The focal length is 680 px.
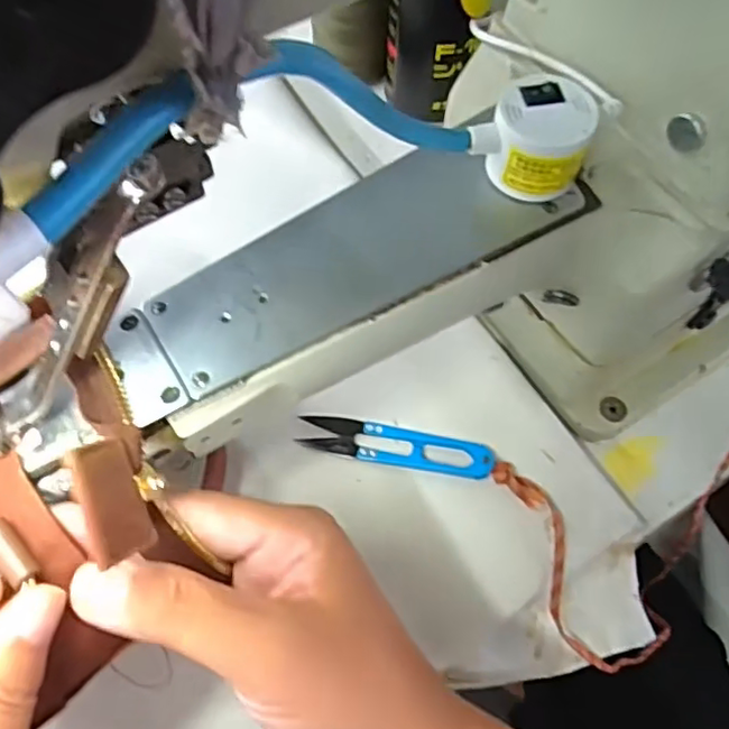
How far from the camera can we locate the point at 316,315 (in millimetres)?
242

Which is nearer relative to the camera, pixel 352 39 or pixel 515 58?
pixel 515 58

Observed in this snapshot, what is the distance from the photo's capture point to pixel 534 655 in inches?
13.39

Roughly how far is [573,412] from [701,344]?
0.090m

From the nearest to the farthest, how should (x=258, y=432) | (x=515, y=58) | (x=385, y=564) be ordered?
1. (x=515, y=58)
2. (x=385, y=564)
3. (x=258, y=432)

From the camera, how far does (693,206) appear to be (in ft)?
0.858

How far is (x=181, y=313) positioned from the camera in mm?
241

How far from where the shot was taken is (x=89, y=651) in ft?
0.703

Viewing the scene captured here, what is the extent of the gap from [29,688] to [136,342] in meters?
0.109

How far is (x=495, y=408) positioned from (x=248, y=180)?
0.222 meters

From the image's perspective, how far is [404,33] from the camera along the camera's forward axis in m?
0.440

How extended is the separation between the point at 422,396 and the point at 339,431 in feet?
0.161

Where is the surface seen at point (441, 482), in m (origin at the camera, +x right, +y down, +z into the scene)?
(0.039, 0.061, 0.349)

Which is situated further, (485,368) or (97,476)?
(485,368)

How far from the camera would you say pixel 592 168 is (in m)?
0.273

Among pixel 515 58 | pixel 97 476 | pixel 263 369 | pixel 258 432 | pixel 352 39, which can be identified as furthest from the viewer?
pixel 352 39

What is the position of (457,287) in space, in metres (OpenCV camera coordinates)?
(0.035, -0.029, 0.257)

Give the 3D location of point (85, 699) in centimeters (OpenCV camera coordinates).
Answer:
(-12.4, 14.9, 30.1)

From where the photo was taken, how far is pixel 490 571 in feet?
1.088

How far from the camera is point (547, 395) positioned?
0.384 m

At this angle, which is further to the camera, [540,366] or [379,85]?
[379,85]

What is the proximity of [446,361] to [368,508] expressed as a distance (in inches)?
3.65

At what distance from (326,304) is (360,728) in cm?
13.8
